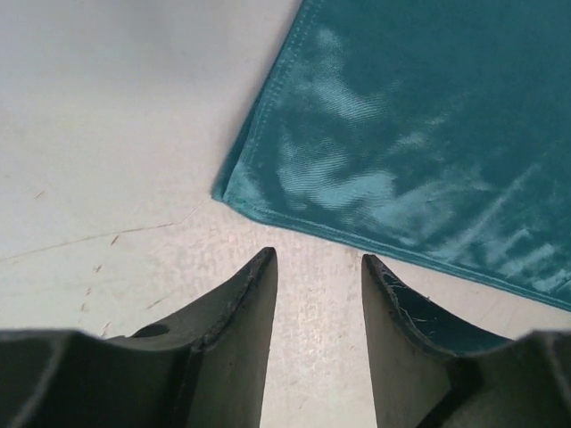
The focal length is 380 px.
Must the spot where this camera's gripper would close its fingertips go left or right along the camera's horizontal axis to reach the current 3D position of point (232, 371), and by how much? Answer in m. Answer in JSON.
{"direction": "left", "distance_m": 0.023}

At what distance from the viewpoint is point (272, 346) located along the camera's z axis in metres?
0.27

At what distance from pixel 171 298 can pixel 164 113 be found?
10.8cm

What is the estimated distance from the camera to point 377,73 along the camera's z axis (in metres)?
0.19

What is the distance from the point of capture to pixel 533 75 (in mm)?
214

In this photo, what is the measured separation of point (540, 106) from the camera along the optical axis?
0.23m

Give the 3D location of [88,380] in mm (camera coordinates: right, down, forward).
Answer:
(-18, 16, 37)

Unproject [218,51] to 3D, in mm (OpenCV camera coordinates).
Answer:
(-28, -70, 168)

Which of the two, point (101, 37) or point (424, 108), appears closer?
point (101, 37)

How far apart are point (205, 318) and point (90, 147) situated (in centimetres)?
12.3

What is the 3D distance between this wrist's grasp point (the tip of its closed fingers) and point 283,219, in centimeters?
7.4

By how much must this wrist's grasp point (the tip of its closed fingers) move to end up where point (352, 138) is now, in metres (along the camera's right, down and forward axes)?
(0.024, -0.059, 0.056)

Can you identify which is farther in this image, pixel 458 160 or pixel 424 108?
pixel 458 160

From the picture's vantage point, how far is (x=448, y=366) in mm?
44

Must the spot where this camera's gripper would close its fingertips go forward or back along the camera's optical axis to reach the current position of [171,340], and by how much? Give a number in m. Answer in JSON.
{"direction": "back", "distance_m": 0.079}

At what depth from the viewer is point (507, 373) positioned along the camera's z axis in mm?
36

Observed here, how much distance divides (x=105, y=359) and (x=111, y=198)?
0.16 meters

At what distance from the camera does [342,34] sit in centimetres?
17.6

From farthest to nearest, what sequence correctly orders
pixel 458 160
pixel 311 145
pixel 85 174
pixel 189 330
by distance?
pixel 458 160 > pixel 311 145 > pixel 85 174 > pixel 189 330

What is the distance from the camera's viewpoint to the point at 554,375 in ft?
0.10

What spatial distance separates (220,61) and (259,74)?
18mm

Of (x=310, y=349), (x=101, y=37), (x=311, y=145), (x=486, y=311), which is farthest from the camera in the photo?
(x=486, y=311)

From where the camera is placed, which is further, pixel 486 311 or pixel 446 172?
pixel 486 311

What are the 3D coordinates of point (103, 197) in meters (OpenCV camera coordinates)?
(-0.084, -0.008, 0.187)

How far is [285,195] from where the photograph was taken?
212mm

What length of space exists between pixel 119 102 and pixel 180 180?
1.71 inches

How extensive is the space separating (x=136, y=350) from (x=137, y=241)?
0.560 feet
